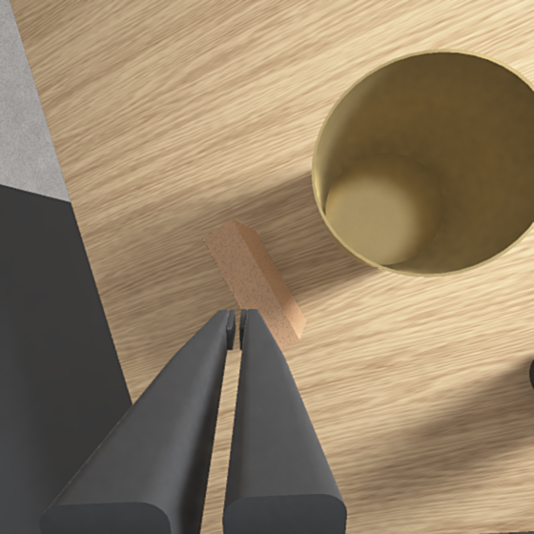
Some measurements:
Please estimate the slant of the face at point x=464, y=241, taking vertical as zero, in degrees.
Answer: 3
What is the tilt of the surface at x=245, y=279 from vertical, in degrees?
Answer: 90
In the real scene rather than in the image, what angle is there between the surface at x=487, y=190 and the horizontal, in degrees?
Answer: 87
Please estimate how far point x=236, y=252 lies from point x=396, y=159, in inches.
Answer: 5
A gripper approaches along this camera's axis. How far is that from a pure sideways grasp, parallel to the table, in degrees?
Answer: 78
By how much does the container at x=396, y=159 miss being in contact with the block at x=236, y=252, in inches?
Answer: 2
